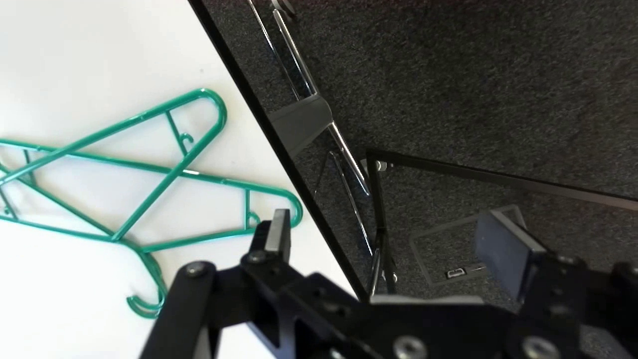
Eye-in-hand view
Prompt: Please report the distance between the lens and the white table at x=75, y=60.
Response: 366 mm

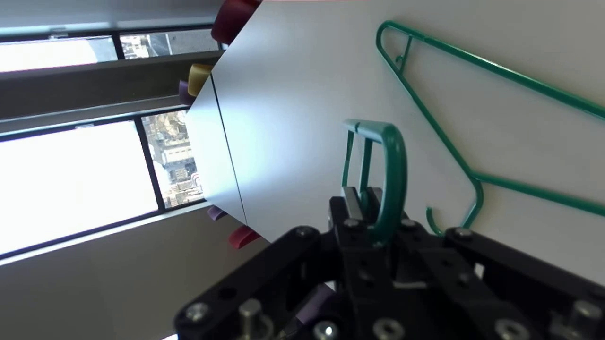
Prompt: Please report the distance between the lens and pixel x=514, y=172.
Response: 334 mm

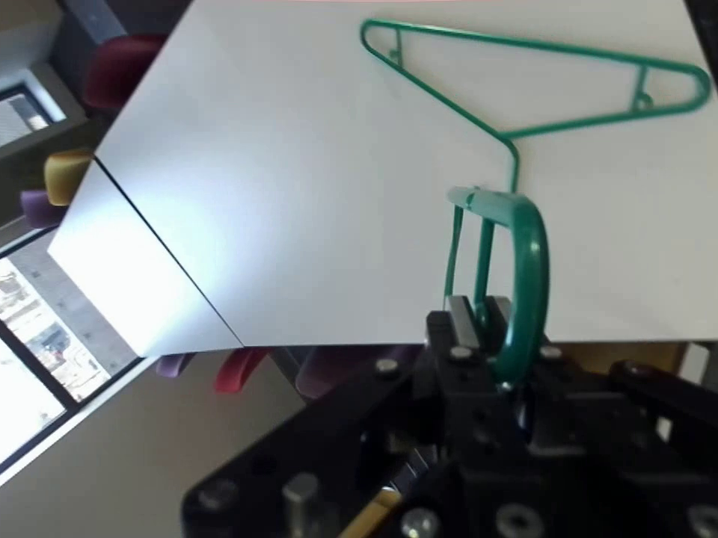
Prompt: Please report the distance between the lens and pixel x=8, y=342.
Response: 3119 mm

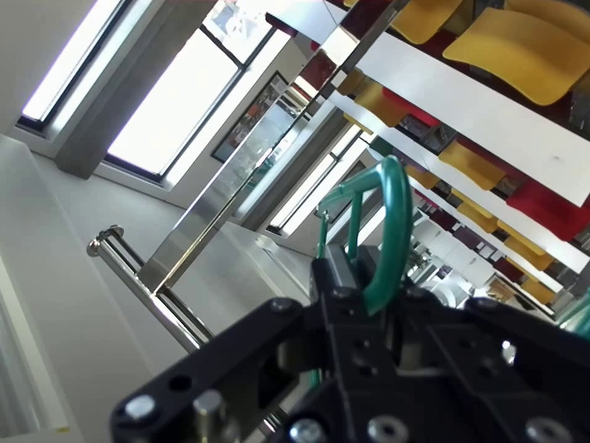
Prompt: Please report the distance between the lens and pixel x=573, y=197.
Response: 2098 mm

